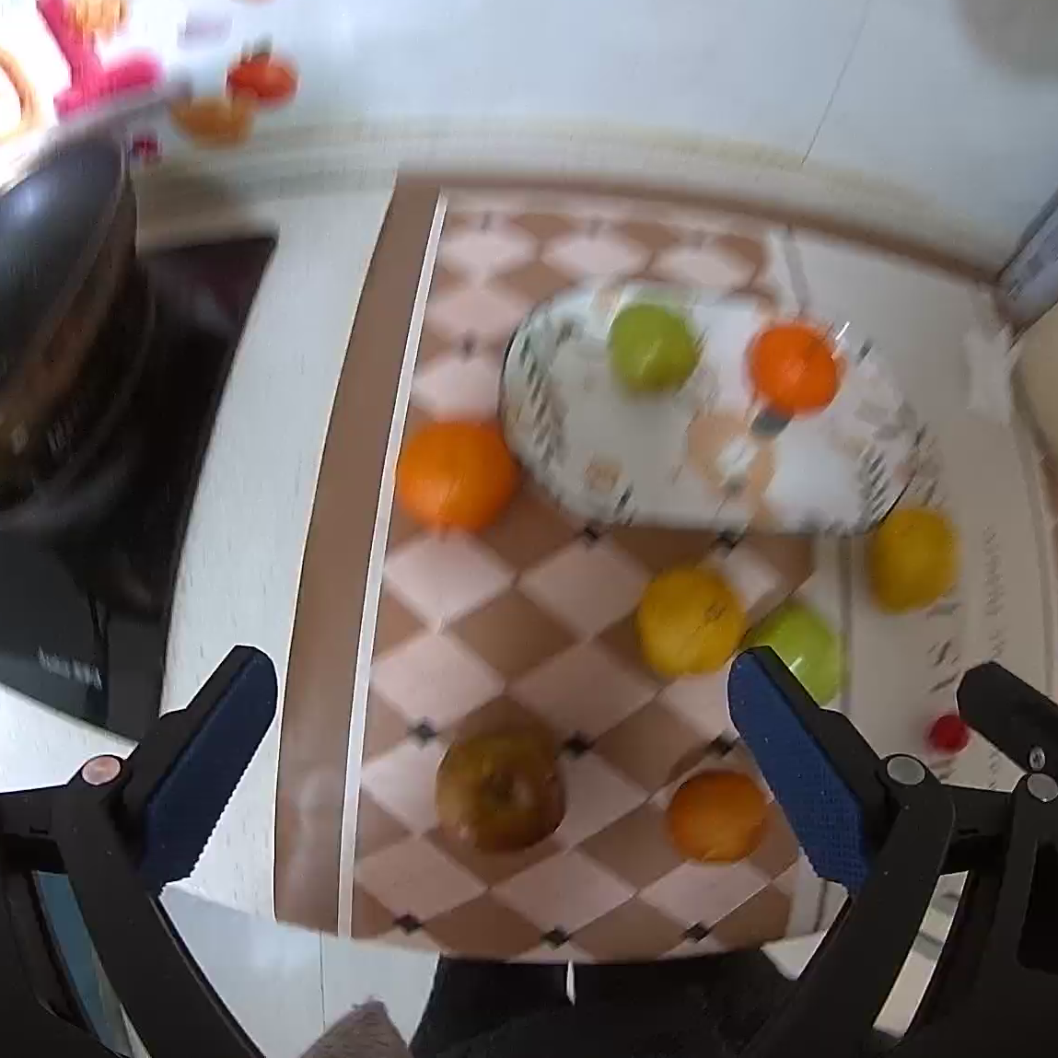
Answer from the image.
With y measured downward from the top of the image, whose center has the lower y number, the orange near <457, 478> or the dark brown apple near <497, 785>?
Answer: the orange
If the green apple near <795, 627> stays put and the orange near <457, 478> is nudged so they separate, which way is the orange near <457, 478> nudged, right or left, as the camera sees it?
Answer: left
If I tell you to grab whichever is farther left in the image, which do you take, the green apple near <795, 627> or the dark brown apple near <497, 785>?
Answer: the dark brown apple
